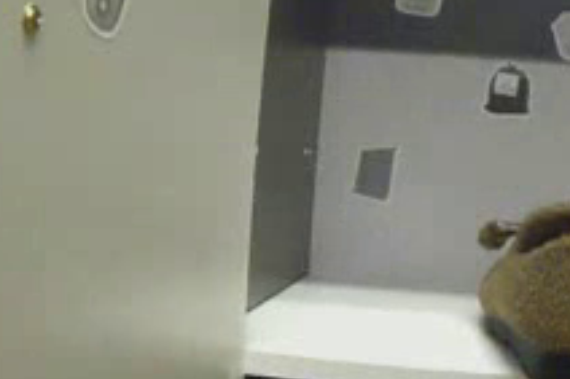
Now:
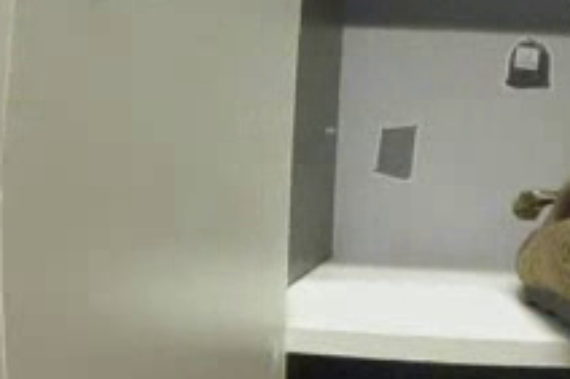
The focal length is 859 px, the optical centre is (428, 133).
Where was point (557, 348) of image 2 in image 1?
out of view
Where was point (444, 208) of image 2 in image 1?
[420, 230]
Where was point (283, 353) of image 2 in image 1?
[240, 375]
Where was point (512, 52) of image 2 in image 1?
[491, 77]
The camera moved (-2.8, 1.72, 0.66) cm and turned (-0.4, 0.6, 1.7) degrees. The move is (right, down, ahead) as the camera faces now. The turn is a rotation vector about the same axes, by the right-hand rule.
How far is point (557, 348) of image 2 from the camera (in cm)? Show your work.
In image 1: out of view, so can't triangulate
Depth by eye ~ 46.9 cm
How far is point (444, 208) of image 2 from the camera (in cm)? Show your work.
In image 1: (420, 230)
Lens distortion: too large to triangulate
Depth by eye ~ 74.1 cm
